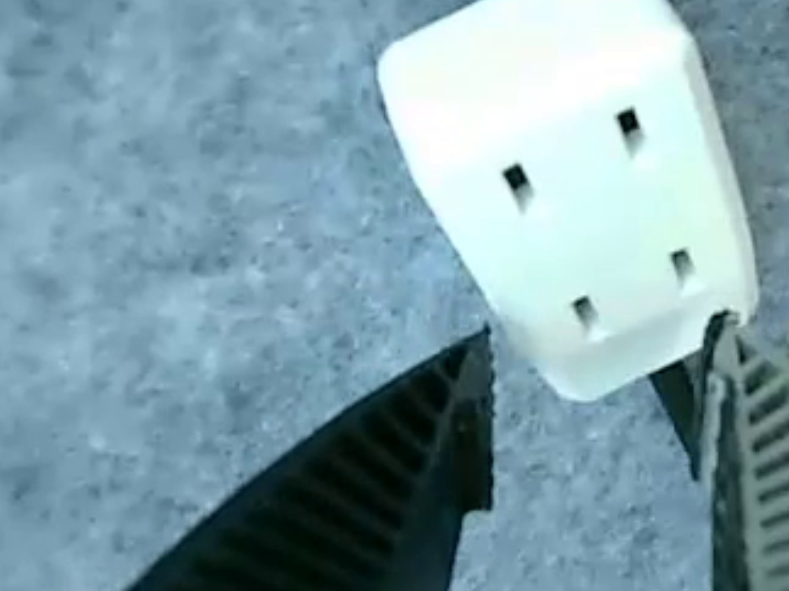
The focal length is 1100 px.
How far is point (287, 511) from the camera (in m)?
0.097
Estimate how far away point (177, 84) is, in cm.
11.7
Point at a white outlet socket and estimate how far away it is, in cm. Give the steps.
Position in the image: (563, 167)
Endpoints: (454, 243), (714, 113)
Apparent size = √((714 − 454)² + (243 − 113)²) = 291 px
Physical size ≈ 3.0 cm
Depth = focal length × physical size / apparent size = 1100 × 3.0 / 291 = 11.3 cm
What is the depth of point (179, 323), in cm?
13.2
